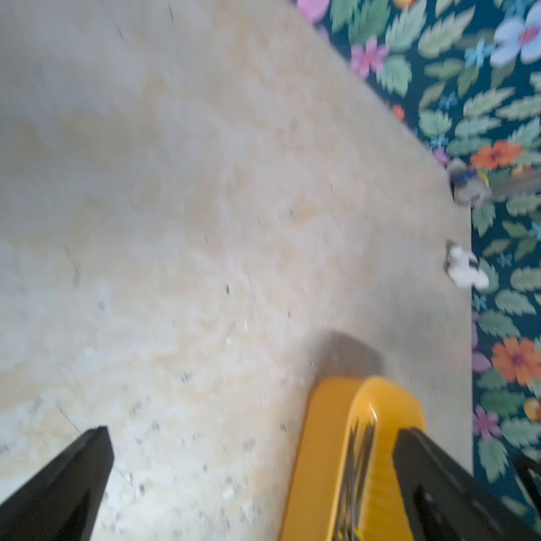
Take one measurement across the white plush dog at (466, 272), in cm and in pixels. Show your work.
Physical size ≈ 10.5 cm
Edge pixels: (449, 245), (476, 288)
Size in the image = sqrt((476 - 449)^2 + (288 - 245)^2) = 51 px
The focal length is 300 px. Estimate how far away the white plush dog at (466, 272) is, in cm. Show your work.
Depth = focal length * physical size / size in the image = 300 * 10.5 / 51 = 61.8 cm
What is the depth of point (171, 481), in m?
0.252
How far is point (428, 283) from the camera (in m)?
0.572
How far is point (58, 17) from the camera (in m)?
0.234
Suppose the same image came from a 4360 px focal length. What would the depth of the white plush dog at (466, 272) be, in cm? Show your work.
Depth = focal length * physical size / size in the image = 4360 * 10.5 / 51 = 897.6 cm
